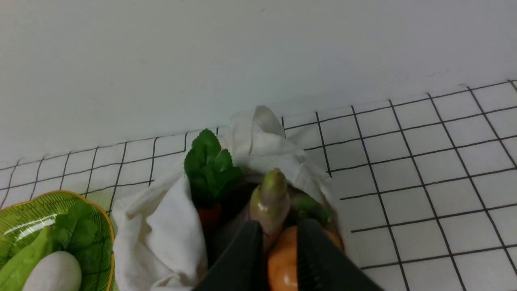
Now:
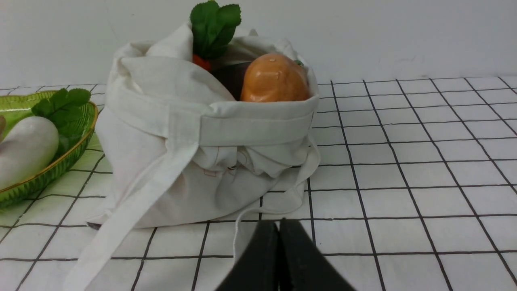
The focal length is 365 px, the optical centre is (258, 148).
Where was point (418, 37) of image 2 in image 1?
[454, 51]
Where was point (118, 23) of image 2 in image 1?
[101, 98]
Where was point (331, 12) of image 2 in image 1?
[345, 47]
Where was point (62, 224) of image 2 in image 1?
out of view
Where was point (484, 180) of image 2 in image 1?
out of view
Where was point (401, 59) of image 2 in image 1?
[433, 74]
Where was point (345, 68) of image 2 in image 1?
[367, 93]
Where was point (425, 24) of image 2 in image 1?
[464, 38]
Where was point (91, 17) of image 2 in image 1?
[69, 99]
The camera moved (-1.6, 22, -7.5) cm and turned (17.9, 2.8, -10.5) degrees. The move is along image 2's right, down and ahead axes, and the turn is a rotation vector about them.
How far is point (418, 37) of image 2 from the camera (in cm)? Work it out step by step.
In image 1: (454, 51)
Lens distortion: small
Corrected for the turn = (454, 51) rotated by (-17.9, -2.8, 10.5) degrees = (432, 201)
Shift in y = 201 - 37 = 164 px
Pixels from centre = 201 - 148 = 53 px
Depth = (focal length * move down - pixels from centre * move ahead) / shift = (365 * 22 - 53 * (-7.5)) / 164 = (8030 - (-397.5)) / 164 = 8427.5 / 164 = 51.4 cm
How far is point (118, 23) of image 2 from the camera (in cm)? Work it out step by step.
In image 1: (101, 98)
Lens distortion: small
Corrected for the turn = (101, 98) rotated by (-17.9, -2.8, 10.5) degrees = (82, 182)
Shift in y = 182 - 23 = 159 px
Pixels from centre = 182 - 148 = 34 px
Depth = (focal length * move down - pixels from centre * move ahead) / shift = (365 * 22 - 34 * (-7.5)) / 159 = (8030 - (-255)) / 159 = 8285 / 159 = 52.1 cm
